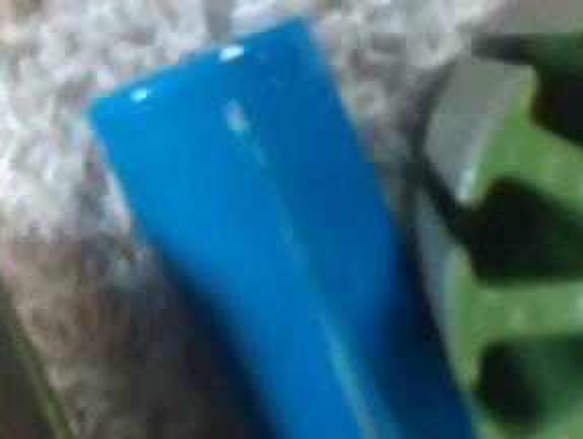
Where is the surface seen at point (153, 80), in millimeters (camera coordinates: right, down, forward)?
(-9, -9, 87)

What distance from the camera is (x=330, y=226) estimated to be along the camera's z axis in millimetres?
87

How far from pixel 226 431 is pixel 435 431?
0.020m

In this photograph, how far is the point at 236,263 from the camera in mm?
87

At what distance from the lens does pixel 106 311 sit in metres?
0.099

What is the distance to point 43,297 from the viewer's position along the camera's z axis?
0.324ft

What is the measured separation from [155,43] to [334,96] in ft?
0.047

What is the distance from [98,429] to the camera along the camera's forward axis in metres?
0.101

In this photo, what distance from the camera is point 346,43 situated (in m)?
0.094

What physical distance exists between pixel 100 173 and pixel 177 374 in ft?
0.056

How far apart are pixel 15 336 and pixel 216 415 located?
17 mm

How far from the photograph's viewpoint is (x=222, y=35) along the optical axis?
9.4 cm

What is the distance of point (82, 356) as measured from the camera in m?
0.100

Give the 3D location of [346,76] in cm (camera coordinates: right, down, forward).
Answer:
(0.4, -1.1, 9.5)

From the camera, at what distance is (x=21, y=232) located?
0.320 ft

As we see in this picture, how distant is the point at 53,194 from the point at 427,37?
0.030 metres

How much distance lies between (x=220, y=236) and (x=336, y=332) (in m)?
0.010

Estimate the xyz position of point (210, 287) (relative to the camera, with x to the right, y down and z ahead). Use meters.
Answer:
(-0.006, 0.005, 0.088)
